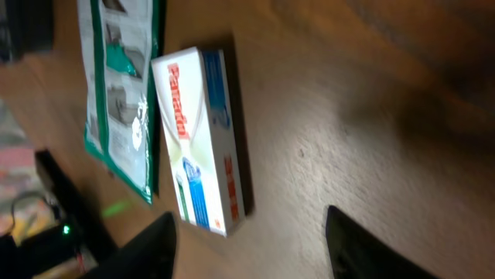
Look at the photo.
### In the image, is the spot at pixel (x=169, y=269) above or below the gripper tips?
The spot at pixel (x=169, y=269) appears below the gripper tips in the image.

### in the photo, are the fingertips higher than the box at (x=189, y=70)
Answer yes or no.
No.

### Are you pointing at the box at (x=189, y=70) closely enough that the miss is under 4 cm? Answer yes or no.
no

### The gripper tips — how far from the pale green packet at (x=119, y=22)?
Roughly 19.1 cm.

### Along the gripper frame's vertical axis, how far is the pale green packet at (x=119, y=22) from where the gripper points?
Shift 7.2 cm up.

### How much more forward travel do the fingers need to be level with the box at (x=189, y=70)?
It's 8.1 cm.

